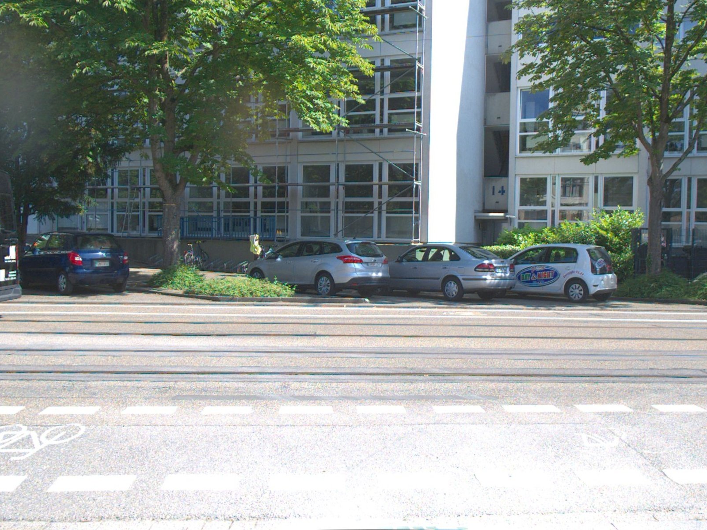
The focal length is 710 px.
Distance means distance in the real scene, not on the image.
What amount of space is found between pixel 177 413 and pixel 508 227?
26973 millimetres

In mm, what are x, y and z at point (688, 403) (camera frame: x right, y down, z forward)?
(3339, 1316, 7026)

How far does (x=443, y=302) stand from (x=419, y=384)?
34.1 ft

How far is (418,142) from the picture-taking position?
26.2 metres

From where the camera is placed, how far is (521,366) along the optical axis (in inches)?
345

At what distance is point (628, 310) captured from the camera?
1673 centimetres

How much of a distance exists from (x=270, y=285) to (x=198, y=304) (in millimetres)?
1841

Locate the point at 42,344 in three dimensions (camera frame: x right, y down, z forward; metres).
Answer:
(-4.32, 1.05, 10.06)

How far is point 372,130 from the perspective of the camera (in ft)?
88.1

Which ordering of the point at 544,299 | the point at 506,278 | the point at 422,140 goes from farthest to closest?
1. the point at 422,140
2. the point at 544,299
3. the point at 506,278

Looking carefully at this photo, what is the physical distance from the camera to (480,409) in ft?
21.9

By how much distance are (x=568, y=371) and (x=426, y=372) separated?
1672mm

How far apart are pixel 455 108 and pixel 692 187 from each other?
35.9 feet

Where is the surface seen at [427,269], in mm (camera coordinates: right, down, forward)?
(1960, 112, 18691)

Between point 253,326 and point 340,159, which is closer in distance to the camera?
point 253,326

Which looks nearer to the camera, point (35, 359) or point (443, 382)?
point (443, 382)

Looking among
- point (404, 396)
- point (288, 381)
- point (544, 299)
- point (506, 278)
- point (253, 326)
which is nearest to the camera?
point (404, 396)

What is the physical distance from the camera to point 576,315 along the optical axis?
15.1m

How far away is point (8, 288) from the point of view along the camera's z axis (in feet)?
37.3

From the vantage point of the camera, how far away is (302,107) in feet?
64.4

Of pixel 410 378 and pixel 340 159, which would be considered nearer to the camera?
pixel 410 378

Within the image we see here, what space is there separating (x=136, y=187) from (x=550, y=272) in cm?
2185

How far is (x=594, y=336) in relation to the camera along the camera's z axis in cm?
1156
